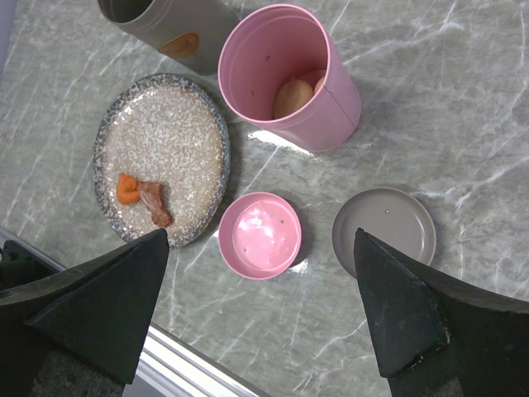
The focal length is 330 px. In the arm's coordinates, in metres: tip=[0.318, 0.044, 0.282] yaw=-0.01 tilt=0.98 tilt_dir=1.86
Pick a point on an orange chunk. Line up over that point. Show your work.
Orange chunk: at (126, 188)
Going straight down, the gripper lands at: (358, 220)
Error right in the image ≈ -0.358 m
Error up in the image ≈ 0.045 m
Image right, in the arm's axes = (cos(yaw), sin(yaw)) = (cos(-0.01), sin(-0.01)) = (1.000, -0.010)
Image up, in the arm's axes = (-sin(yaw), cos(yaw)) = (0.010, 1.000)
Move = error right × image right + error up × image up = -0.358 × (1.000, -0.010) + 0.045 × (0.010, 1.000) = (-0.358, 0.049) m
Target = tip + move = (0.318, 0.044) + (-0.358, 0.049) = (-0.040, 0.093) m
Distance to move = √((-0.358)² + 0.049²) = 0.361 m
Lined up before moving (within 0.02 m)? 0.361 ≥ 0.02, so no
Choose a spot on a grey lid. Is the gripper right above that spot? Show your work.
Grey lid: at (383, 231)
Going straight down, the gripper lands at: (358, 220)
Error right in the image ≈ 0.029 m
Error up in the image ≈ -0.013 m
Image right, in the arm's axes = (cos(yaw), sin(yaw)) = (cos(-0.01), sin(-0.01)) = (1.000, -0.010)
Image up, in the arm's axes = (-sin(yaw), cos(yaw)) = (0.010, 1.000)
Move = error right × image right + error up × image up = 0.029 × (1.000, -0.010) + (-0.013) × (0.010, 1.000) = (0.029, -0.013) m
Target = tip + move = (0.318, 0.044) + (0.029, -0.013) = (0.347, 0.031) m
Distance to move = √(0.029² + (-0.013)²) = 0.032 m
Lined up (within 0.02 m)? 0.032 ≥ 0.02, so no
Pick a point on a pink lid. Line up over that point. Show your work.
Pink lid: at (259, 234)
Going straight down, the gripper lands at: (358, 220)
Error right in the image ≈ -0.130 m
Error up in the image ≈ -0.020 m
Image right, in the arm's axes = (cos(yaw), sin(yaw)) = (cos(-0.01), sin(-0.01)) = (1.000, -0.010)
Image up, in the arm's axes = (-sin(yaw), cos(yaw)) = (0.010, 1.000)
Move = error right × image right + error up × image up = -0.130 × (1.000, -0.010) + (-0.020) × (0.010, 1.000) = (-0.130, -0.019) m
Target = tip + move = (0.318, 0.044) + (-0.130, -0.019) = (0.188, 0.025) m
Distance to move = √((-0.130)² + (-0.019)²) = 0.131 m
Lined up before moving (within 0.02 m)? 0.131 ≥ 0.02, so no
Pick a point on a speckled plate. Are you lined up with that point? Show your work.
Speckled plate: at (166, 132)
Going straight down, the gripper lands at: (358, 220)
Error right in the image ≈ -0.291 m
Error up in the image ≈ 0.133 m
Image right, in the arm's axes = (cos(yaw), sin(yaw)) = (cos(-0.01), sin(-0.01)) = (1.000, -0.010)
Image up, in the arm's axes = (-sin(yaw), cos(yaw)) = (0.010, 1.000)
Move = error right × image right + error up × image up = -0.291 × (1.000, -0.010) + 0.133 × (0.010, 1.000) = (-0.290, 0.136) m
Target = tip + move = (0.318, 0.044) + (-0.290, 0.136) = (0.028, 0.180) m
Distance to move = √((-0.290)² + 0.136²) = 0.320 m
Lined up (within 0.02 m)? 0.320 ≥ 0.02, so no
